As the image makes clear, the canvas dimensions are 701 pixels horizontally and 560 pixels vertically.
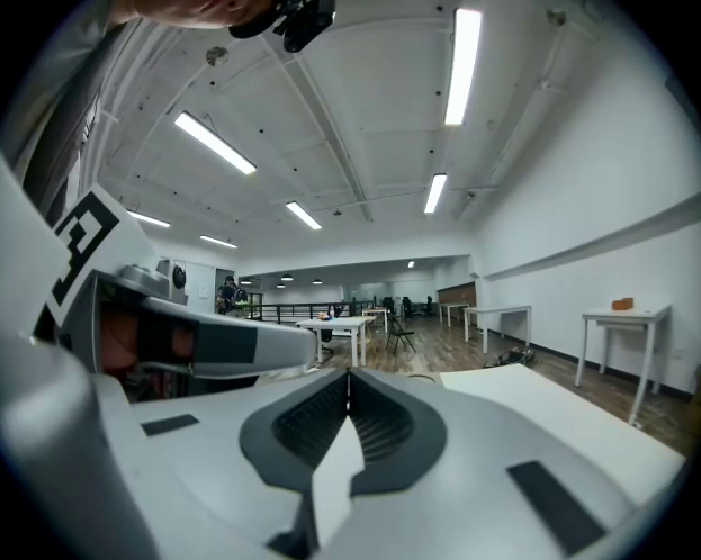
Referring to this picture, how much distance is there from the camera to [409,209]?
4.294 meters

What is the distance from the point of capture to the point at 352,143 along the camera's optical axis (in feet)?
7.600

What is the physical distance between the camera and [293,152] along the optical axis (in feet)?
8.241

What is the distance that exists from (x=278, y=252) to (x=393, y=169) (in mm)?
4379

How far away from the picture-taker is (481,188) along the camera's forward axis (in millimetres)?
2552

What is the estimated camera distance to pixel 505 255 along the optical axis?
8.888ft

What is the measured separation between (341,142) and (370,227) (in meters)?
2.870

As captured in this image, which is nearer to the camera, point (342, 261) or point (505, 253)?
point (505, 253)

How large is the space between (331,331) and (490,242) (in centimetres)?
401.0

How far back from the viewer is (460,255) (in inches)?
161.85

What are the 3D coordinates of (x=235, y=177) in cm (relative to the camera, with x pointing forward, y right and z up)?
(286.7, -239.8, 217.5)

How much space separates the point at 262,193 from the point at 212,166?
4.261ft

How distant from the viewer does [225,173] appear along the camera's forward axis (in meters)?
2.706

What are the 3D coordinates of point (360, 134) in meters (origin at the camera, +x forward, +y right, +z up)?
(2.147, 0.155, 2.229)

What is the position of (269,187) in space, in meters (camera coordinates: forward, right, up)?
(3.365, -1.820, 2.103)

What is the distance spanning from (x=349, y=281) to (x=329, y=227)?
1.881 meters

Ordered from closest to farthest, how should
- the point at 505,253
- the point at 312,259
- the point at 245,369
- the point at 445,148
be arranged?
the point at 245,369, the point at 445,148, the point at 505,253, the point at 312,259

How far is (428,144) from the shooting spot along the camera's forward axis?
7.296 feet

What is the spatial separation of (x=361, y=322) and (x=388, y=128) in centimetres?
287.6

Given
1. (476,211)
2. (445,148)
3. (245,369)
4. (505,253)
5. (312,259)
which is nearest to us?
(245,369)

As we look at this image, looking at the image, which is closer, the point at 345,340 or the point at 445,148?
the point at 445,148

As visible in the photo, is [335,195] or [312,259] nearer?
[335,195]

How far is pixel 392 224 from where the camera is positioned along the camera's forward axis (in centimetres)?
472.3
